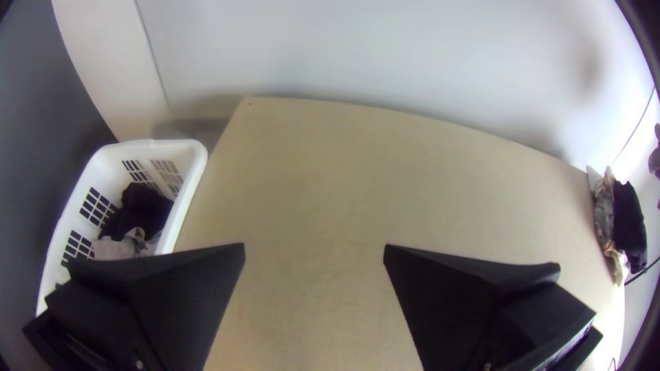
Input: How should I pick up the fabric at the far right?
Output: Pinch a fold of it firmly and lift it slowly so that nothing slips out or drags.
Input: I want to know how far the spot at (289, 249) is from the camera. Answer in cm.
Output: roughly 28.8 cm
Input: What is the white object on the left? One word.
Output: Basket
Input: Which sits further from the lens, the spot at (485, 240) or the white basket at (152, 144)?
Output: the white basket at (152, 144)
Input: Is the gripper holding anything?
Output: No, the gripper's jaws are open and there is nothing between them.
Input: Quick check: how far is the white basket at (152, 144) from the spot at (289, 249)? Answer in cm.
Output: roughly 35.2 cm
